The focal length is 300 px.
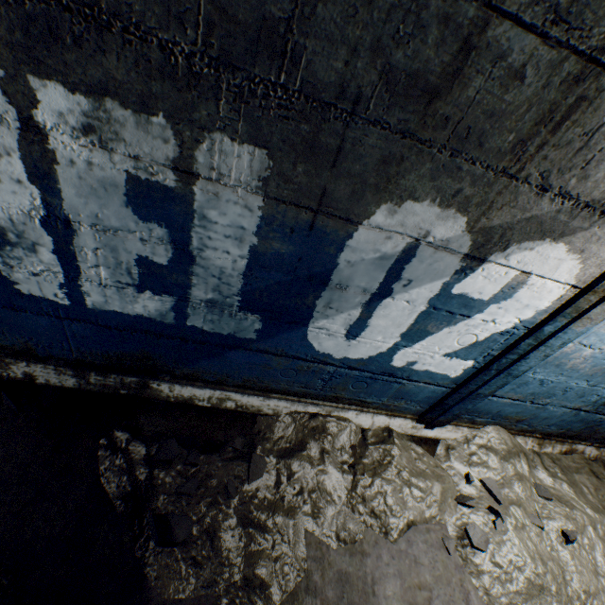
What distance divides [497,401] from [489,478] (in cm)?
60

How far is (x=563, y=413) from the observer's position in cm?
240

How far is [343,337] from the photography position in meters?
1.72

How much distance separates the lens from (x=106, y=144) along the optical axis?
3.32ft

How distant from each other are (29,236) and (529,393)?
3065 millimetres

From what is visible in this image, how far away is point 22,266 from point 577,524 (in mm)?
3791

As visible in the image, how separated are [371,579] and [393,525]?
0.32 m

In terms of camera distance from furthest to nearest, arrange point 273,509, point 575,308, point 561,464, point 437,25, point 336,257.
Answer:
1. point 561,464
2. point 273,509
3. point 575,308
4. point 336,257
5. point 437,25

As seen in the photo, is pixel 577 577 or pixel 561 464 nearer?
pixel 577 577

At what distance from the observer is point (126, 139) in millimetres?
1001

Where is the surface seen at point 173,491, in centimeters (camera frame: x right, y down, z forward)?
(-72, 106, 170)

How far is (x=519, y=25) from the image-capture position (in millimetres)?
795

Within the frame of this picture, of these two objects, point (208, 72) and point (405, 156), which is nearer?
point (208, 72)

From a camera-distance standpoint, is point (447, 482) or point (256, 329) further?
point (447, 482)

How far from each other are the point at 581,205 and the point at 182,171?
1.51m

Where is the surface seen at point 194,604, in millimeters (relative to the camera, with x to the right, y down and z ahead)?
(-523, 1459, 1461)

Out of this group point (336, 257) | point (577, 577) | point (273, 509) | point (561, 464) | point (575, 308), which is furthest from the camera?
point (561, 464)

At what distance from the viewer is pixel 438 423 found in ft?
7.81

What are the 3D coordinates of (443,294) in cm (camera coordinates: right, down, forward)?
(70, -4, 149)

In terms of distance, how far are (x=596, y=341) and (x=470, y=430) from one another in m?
1.19

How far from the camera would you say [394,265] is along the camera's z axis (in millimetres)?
1366

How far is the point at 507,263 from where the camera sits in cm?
136

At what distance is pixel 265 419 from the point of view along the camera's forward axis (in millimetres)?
2180
